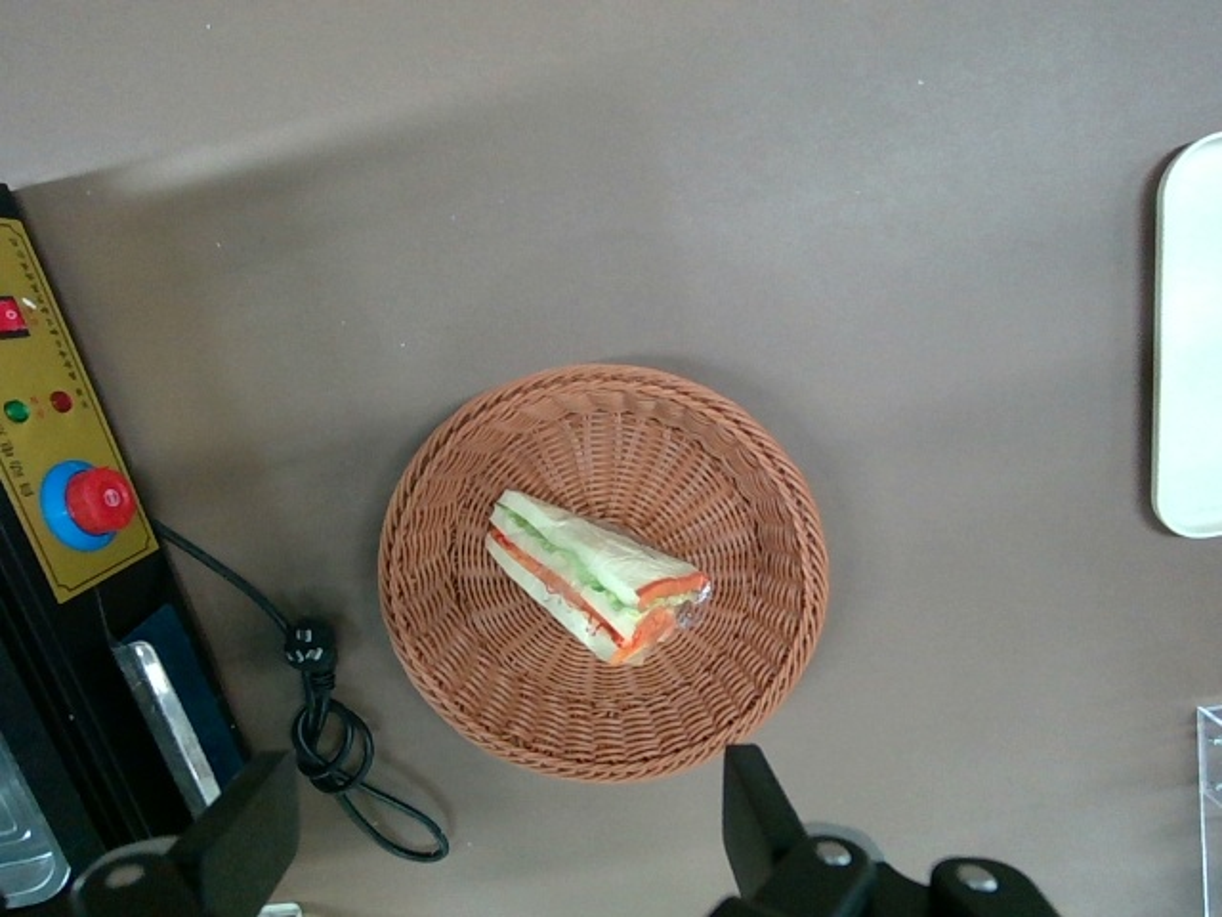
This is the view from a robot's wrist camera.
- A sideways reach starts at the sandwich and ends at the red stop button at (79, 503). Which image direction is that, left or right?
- left
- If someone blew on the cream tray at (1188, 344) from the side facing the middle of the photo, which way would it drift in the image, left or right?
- right
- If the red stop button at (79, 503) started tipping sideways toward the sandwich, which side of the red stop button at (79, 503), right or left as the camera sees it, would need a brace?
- right
